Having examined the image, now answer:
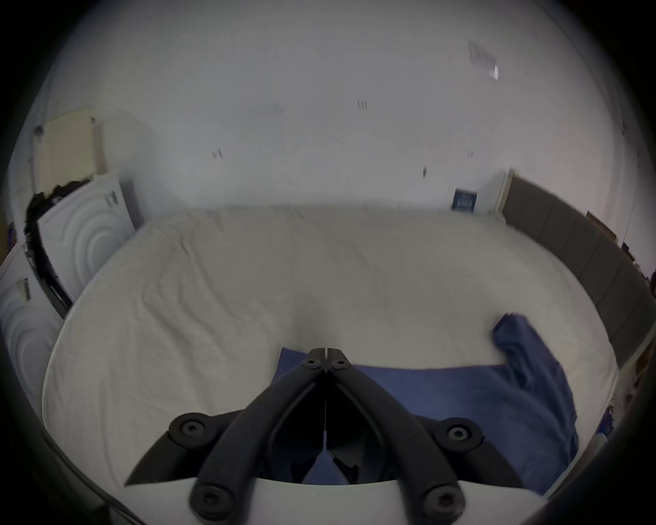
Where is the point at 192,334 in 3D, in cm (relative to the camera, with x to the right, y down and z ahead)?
(-24.5, 12.8, 28.3)

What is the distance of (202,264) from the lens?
448 mm

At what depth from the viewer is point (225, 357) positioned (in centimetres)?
25.9

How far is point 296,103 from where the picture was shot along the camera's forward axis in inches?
23.91

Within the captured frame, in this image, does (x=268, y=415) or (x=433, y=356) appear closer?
(x=268, y=415)

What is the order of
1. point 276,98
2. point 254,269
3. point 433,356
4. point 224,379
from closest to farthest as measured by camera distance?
point 224,379 → point 433,356 → point 254,269 → point 276,98

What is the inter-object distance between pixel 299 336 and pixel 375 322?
5.31 inches

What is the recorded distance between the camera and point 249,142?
68.3 cm

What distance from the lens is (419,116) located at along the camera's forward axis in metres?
0.645

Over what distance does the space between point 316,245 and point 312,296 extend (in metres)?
0.194

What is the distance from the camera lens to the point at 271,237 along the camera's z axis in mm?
575

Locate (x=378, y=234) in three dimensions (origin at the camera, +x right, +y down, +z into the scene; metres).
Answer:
(0.161, -0.094, 0.608)

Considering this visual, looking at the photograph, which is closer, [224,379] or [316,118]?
[224,379]

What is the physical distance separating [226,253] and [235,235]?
10.5 cm

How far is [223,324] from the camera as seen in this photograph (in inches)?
12.16

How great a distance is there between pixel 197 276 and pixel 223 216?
395mm

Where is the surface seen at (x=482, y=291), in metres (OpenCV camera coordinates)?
(0.391, 0.071, 0.390)

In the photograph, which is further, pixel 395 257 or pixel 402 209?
pixel 402 209

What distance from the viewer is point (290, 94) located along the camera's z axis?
1.907 ft

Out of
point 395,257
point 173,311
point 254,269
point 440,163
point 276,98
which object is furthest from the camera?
point 440,163

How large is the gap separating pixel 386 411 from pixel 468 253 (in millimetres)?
659

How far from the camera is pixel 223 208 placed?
78.4cm

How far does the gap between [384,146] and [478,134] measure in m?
0.568
